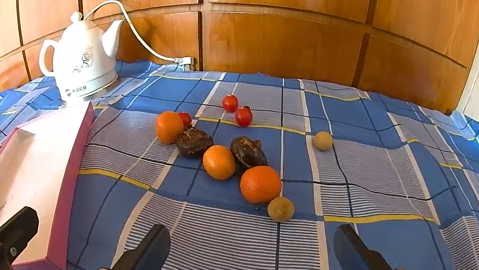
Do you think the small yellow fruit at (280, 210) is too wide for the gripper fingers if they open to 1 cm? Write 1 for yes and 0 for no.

1

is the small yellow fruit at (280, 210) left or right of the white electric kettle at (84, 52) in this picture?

Right

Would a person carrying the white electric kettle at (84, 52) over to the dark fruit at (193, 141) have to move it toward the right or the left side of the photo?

Right

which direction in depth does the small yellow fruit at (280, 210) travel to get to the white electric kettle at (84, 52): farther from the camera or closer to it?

Farther

